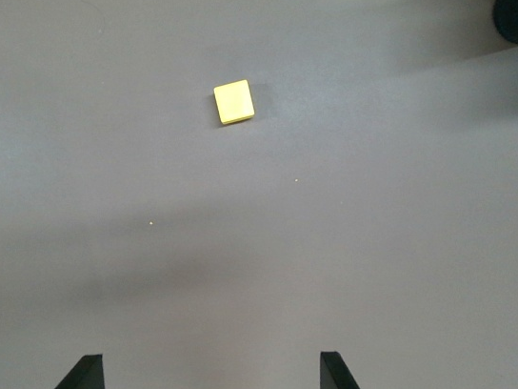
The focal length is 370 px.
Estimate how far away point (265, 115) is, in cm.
57.0
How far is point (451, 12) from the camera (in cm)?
53.7
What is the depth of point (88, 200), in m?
0.60
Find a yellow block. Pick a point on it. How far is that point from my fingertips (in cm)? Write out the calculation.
Where the fingertips would meet: at (212, 359), depth ≈ 16.4 cm
Yellow block: at (232, 97), depth ≈ 52.3 cm
Ahead = object depth - fingertip depth = 52.3 - 16.4 = 35.9 cm
Right of the fingertips ≈ 0.5 cm
Down from the fingertips ≈ -24.1 cm
Straight-line distance = √(ahead² + right² + down²) = √(35.9² + 0.5² + (-24.1)²) = 43.2 cm
